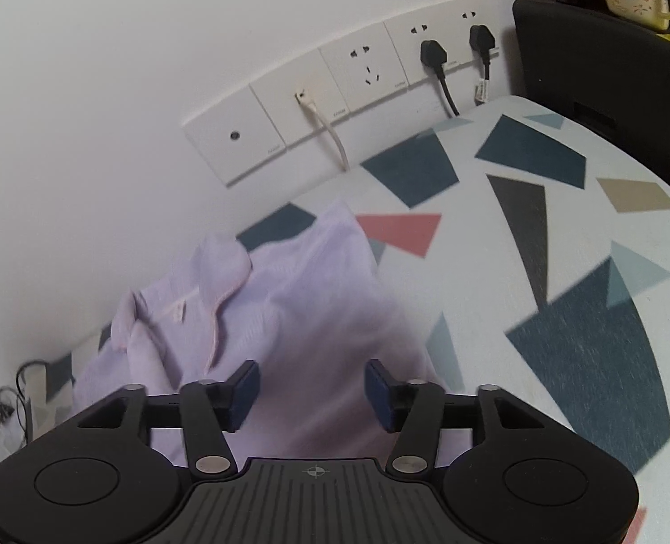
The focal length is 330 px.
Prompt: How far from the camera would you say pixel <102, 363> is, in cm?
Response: around 31.3 centimeters

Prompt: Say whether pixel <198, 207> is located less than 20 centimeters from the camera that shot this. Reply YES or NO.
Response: NO

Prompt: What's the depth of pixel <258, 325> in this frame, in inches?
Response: around 10.1 inches

